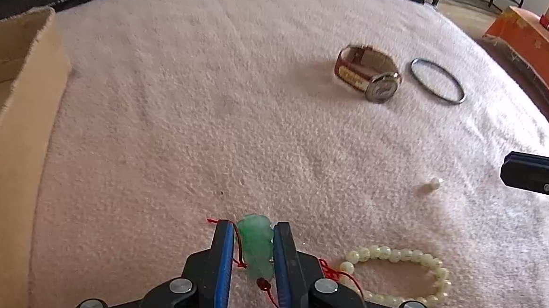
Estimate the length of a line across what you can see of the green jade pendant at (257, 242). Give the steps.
Real span ≈ 2.8 cm
Endpoints: (252, 214), (265, 279)
Span in pixels = √((265 − 252)² + (279 − 214)²) = 66 px
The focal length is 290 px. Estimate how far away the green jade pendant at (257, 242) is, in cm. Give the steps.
Depth = focal length × real span ÷ span in pixels = 290 × 2.8 ÷ 66 = 12.3 cm
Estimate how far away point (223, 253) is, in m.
0.094
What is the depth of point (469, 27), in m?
1.257
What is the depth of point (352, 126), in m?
0.200
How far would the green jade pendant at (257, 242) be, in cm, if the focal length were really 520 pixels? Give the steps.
Depth = focal length × real span ÷ span in pixels = 520 × 2.8 ÷ 66 = 22.1 cm
